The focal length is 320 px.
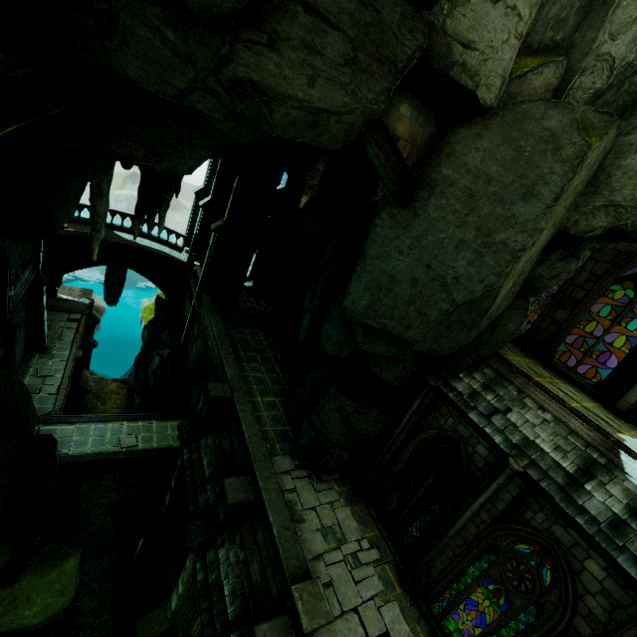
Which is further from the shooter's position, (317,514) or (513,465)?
(317,514)

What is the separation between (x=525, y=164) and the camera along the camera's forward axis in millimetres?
6637

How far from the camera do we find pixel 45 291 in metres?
19.8

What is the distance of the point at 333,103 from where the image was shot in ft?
19.1

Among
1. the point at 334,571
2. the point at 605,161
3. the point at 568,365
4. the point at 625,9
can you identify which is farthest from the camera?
the point at 568,365

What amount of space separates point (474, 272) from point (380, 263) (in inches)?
93.5

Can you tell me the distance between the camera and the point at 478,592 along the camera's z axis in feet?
42.5

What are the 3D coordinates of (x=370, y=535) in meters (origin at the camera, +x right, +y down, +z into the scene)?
(1.86, 7.74, 11.34)

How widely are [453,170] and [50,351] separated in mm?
26182

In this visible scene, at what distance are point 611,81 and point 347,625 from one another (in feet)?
47.0

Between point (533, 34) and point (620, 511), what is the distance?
34.8ft

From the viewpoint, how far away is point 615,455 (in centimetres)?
761

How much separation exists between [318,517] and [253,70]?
12.5 metres

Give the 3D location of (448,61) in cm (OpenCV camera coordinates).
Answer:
(244, -484, 599)

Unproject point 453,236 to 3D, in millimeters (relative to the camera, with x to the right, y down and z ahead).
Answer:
(3192, -1944, 7539)

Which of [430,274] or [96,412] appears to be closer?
[430,274]

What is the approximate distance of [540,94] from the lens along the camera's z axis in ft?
22.5

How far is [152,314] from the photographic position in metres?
36.7

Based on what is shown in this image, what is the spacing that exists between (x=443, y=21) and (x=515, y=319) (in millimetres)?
7691

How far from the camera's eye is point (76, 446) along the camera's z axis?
16.8 metres

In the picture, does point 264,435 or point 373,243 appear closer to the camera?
point 373,243

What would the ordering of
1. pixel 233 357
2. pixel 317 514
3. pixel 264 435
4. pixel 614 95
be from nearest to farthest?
pixel 614 95 → pixel 317 514 → pixel 264 435 → pixel 233 357

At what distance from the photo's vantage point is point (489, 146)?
686 cm
